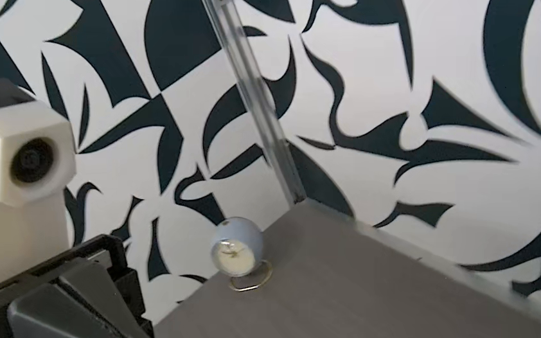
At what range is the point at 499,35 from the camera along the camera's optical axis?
1.368 ft

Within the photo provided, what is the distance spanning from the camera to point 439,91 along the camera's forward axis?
1.629 ft

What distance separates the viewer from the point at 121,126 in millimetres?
676

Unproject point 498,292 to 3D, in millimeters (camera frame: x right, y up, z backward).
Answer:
(279, -146, -557)

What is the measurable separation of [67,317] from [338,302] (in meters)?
0.489

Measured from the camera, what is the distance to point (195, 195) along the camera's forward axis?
77.7 cm

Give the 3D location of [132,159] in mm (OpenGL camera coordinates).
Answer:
(-232, 13, -696)

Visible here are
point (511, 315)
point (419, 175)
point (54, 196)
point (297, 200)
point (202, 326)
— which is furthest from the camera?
point (297, 200)

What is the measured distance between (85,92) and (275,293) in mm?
407

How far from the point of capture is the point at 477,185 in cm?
52.3

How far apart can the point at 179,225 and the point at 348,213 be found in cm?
30.3

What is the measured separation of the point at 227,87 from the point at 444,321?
485 millimetres

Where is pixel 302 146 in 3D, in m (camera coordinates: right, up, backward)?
(0.051, 0.033, -0.792)

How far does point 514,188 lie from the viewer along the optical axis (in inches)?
19.09

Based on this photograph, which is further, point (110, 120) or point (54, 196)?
point (110, 120)

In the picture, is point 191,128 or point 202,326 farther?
point 191,128

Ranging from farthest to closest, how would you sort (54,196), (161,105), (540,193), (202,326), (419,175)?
(161,105), (202,326), (419,175), (540,193), (54,196)

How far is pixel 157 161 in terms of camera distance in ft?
2.372

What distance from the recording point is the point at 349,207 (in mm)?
767

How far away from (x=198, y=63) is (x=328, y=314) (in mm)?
430

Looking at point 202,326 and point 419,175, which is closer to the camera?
point 419,175

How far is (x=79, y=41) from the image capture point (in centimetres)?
62.0

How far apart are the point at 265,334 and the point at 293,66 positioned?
0.377 meters
